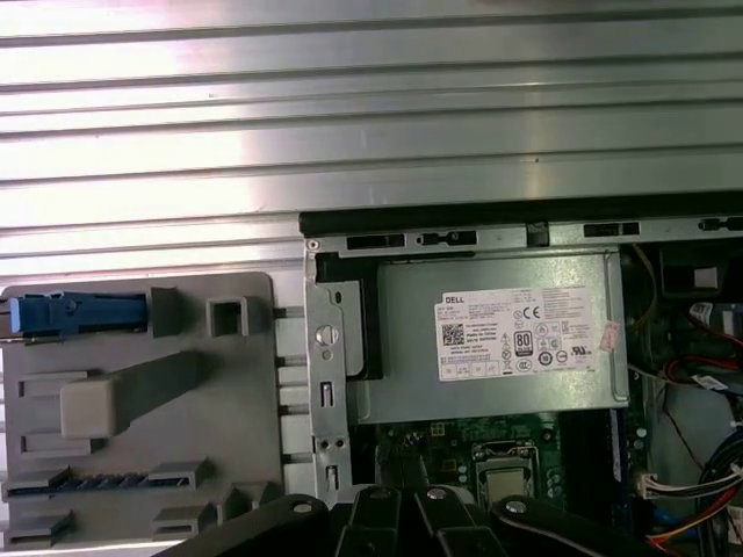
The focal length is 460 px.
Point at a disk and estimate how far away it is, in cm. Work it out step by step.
Pixel: (70, 315)
Edges: (77, 293), (79, 333)
Size in pixels = √((79 - 77)² + (333 - 293)²) = 40 px
True size ≈ 2.3 cm
Distance from the camera = focal length × true size / size in pixels = 460 × 2.3 / 40 = 26.4 cm
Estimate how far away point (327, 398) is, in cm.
20.7
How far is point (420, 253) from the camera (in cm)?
21.4
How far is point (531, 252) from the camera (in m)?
0.221
